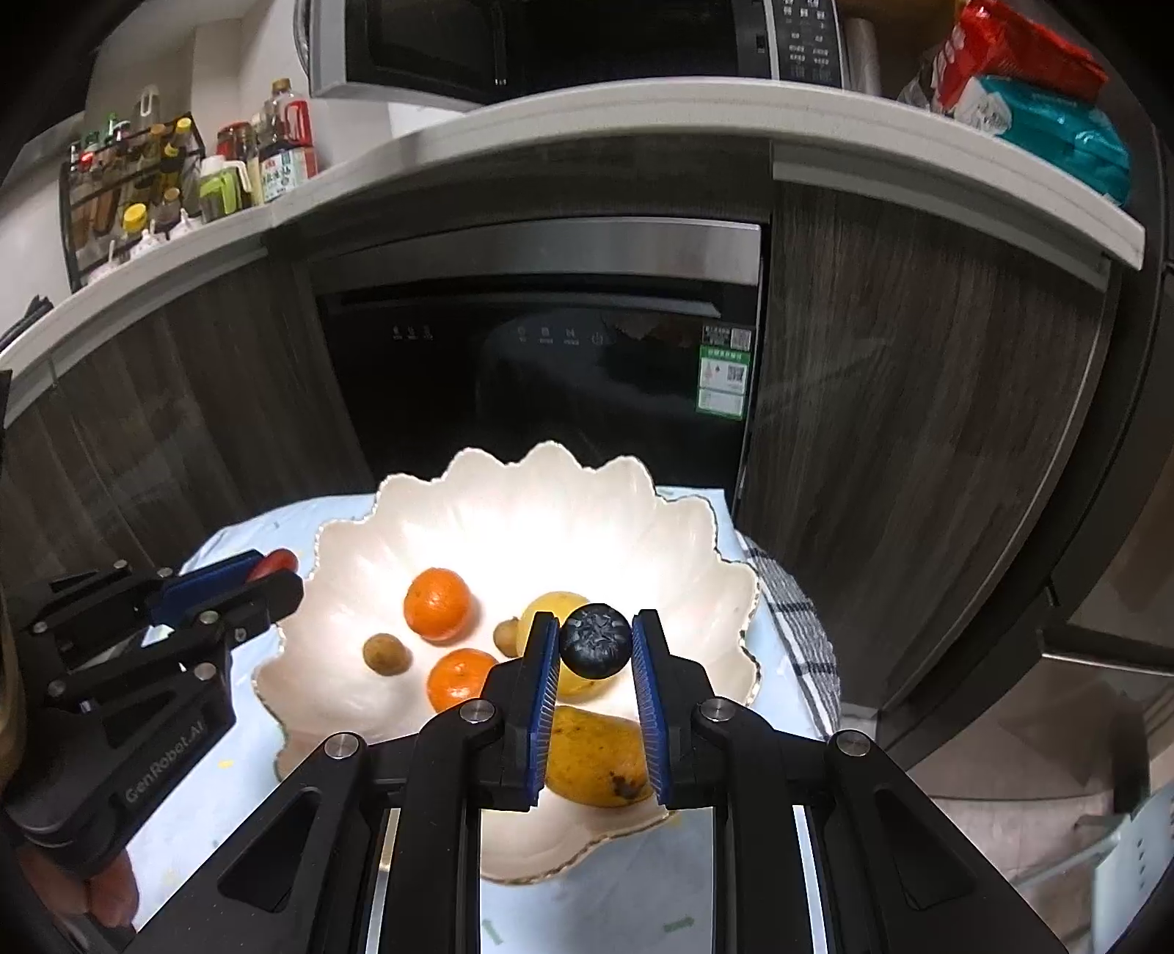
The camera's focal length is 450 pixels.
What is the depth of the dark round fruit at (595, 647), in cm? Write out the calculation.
Actual size ≈ 2.1 cm
Endpoints: (595, 603), (595, 679)
Size in the image = 679 − 603 = 76 px
Depth = focal length × actual size / size in the image = 450 × 2.1 / 76 = 12.4 cm
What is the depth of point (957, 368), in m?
0.27
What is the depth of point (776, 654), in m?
0.25
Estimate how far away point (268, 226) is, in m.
0.41
